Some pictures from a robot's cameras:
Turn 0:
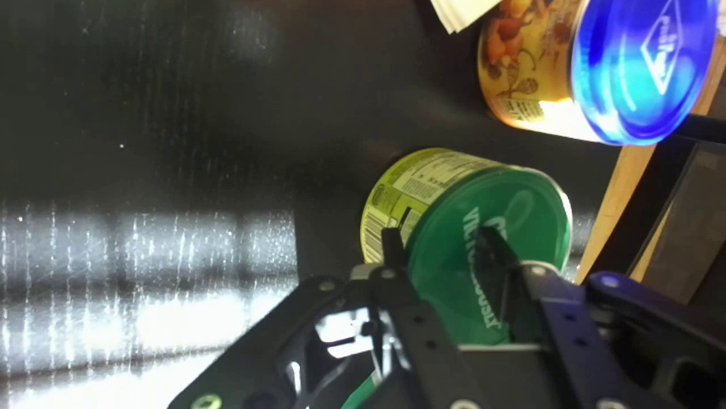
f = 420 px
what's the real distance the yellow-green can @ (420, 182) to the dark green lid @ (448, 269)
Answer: Going straight from the yellow-green can @ (420, 182) to the dark green lid @ (448, 269) covers 4.2 cm.
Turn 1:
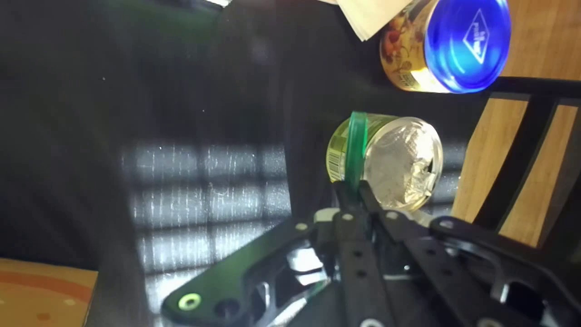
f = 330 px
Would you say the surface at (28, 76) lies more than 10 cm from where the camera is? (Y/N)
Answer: Y.
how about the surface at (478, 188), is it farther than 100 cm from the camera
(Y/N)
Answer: Y.
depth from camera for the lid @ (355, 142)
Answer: The photo places the lid @ (355, 142) at a depth of 17.7 cm.
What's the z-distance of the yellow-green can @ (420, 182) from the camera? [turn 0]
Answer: The yellow-green can @ (420, 182) is at a depth of 18.4 cm.
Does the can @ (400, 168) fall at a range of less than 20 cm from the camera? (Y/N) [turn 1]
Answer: N.
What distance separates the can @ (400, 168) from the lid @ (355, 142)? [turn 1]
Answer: A string stretched from the can @ (400, 168) to the lid @ (355, 142) would measure 9.4 cm.
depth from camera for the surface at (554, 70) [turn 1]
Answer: Measured from the camera, the surface at (554, 70) is 155.5 cm away.
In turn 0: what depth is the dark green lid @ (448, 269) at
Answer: The range from the camera to the dark green lid @ (448, 269) is 16.4 cm.
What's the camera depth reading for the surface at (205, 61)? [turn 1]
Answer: The distance between the lens and the surface at (205, 61) is 25.9 cm.
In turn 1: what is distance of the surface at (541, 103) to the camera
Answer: The distance between the lens and the surface at (541, 103) is 67.4 cm.
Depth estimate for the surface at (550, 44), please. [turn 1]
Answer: Relative to the camera, the surface at (550, 44) sits at a depth of 150.8 cm.
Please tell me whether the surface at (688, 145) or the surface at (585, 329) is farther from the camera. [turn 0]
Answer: Checking the surface at (688, 145) against the surface at (585, 329), the farther from the camera turns out to be the surface at (688, 145).
